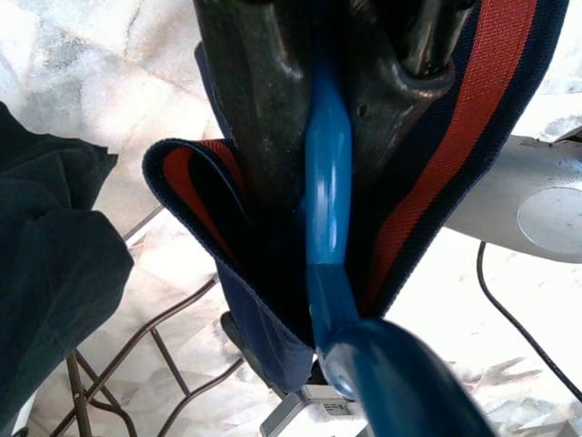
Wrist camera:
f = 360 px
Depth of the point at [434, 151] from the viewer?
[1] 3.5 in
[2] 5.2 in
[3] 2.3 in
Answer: [1] 3.5 in
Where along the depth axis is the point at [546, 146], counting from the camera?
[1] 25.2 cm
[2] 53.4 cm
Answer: [1] 25.2 cm
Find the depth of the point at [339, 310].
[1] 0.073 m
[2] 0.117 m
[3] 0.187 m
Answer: [1] 0.073 m
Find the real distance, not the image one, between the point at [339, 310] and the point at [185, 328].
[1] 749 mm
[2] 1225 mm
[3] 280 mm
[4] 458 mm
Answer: [2] 1225 mm
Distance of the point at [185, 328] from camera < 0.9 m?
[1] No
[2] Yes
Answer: [1] No
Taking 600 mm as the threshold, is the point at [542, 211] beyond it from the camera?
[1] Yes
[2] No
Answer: [2] No
